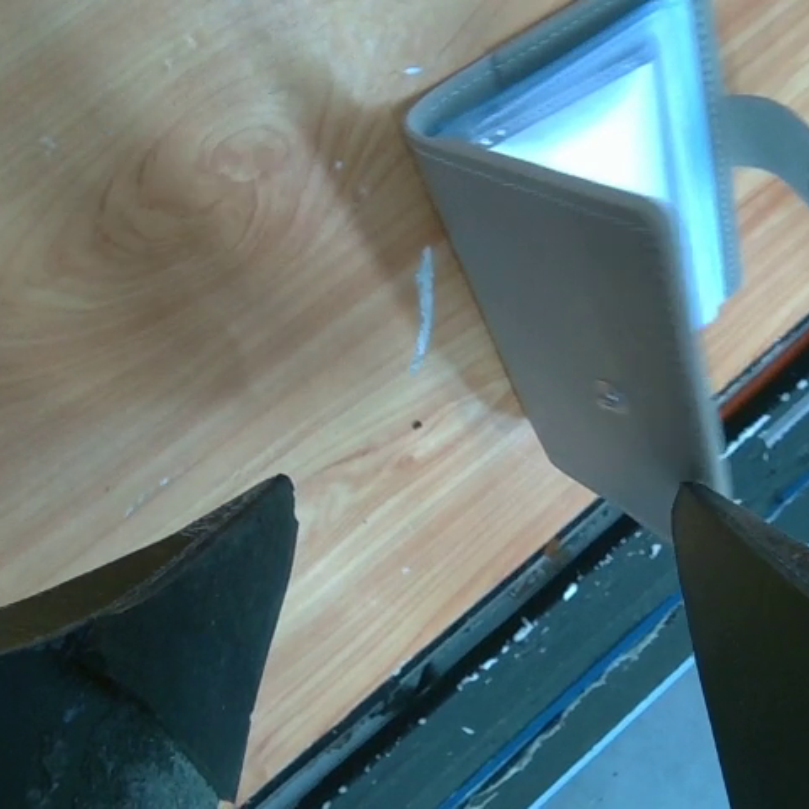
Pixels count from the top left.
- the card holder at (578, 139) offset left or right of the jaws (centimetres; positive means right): 2.1
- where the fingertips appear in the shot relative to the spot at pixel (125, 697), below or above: above
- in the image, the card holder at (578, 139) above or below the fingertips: above
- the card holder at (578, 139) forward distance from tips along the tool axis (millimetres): 70
